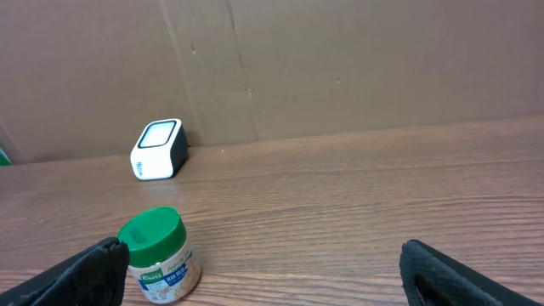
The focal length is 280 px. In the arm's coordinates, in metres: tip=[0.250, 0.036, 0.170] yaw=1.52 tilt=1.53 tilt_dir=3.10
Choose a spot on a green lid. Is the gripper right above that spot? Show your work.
Green lid: at (154, 234)
Where the gripper would land: below the image
Error right in the image ~ -0.137 m
Error up in the image ~ 0.141 m
Image right, in the arm's axes = (cos(yaw), sin(yaw)) = (cos(1.52), sin(1.52)) = (0.051, 0.999)
Image up, in the arm's axes = (-sin(yaw), cos(yaw)) = (-0.999, 0.051)
Move = error right * image right + error up * image up = -0.137 * (0.051, 0.999) + 0.141 * (-0.999, 0.051) = (-0.148, -0.130) m
New position = tip + move = (0.250, 0.036) + (-0.148, -0.130) = (0.102, -0.094) m
Length of the move = sqrt((-0.148)**2 + (-0.130)**2) = 0.197 m
Lined up (within 0.02 m)? 0.197 >= 0.02, so no
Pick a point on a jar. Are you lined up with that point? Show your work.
Jar: at (165, 269)
Where the gripper would land: below the image
Error right in the image ~ -0.130 m
Error up in the image ~ 0.123 m
Image right, in the arm's axes = (cos(yaw), sin(yaw)) = (cos(1.52), sin(1.52)) = (0.051, 0.999)
Image up, in the arm's axes = (-sin(yaw), cos(yaw)) = (-0.999, 0.051)
Move = error right * image right + error up * image up = -0.130 * (0.051, 0.999) + 0.123 * (-0.999, 0.051) = (-0.130, -0.124) m
New position = tip + move = (0.250, 0.036) + (-0.130, -0.124) = (0.120, -0.088) m
Length of the move = sqrt((-0.130)**2 + (-0.124)**2) = 0.180 m
Lined up (within 0.02 m)? 0.180 >= 0.02, so no
